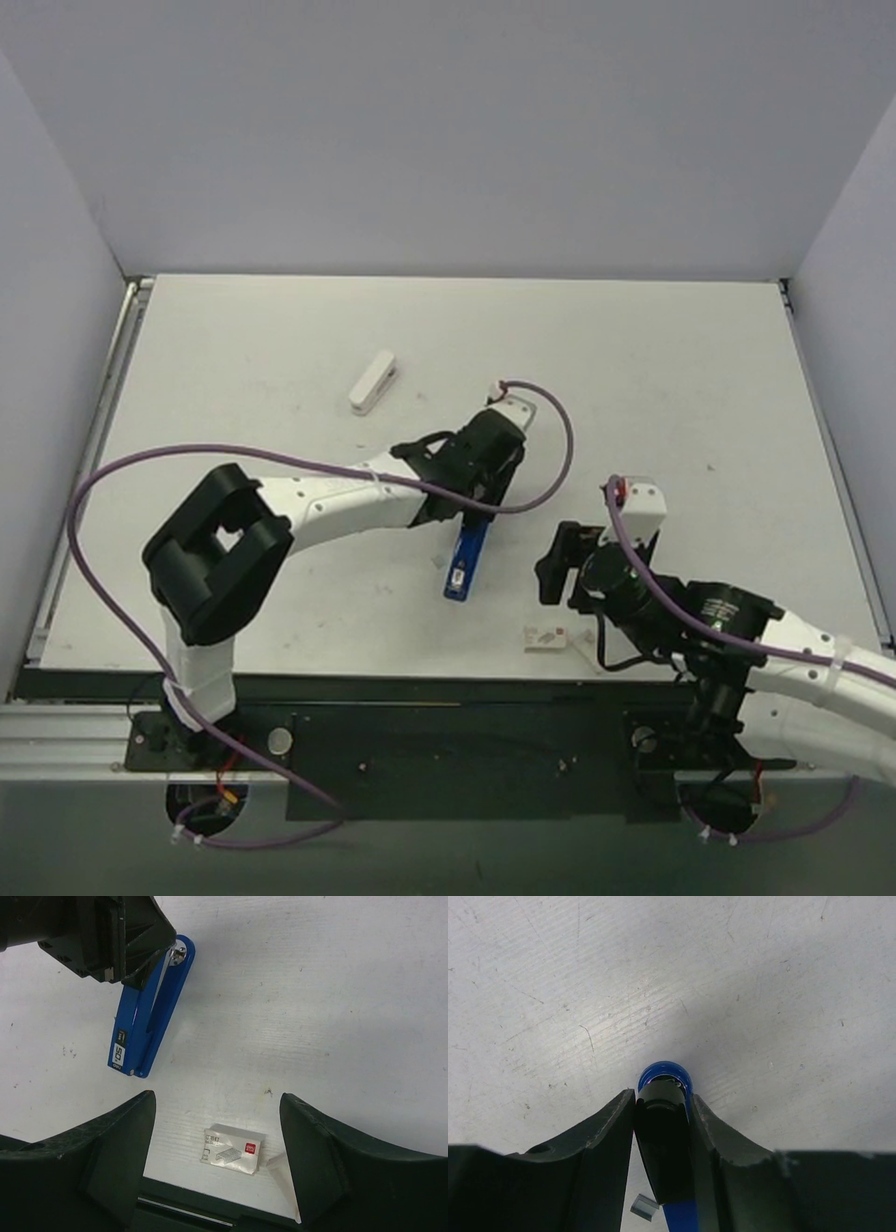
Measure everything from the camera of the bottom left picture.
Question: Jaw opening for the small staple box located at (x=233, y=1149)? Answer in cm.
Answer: 4.9 cm.

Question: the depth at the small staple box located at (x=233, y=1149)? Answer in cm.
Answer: 24.0 cm.

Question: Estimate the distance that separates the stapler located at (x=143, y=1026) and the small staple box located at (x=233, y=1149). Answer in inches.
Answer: 5.5 in.

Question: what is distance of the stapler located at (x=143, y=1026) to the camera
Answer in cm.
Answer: 26.1 cm.

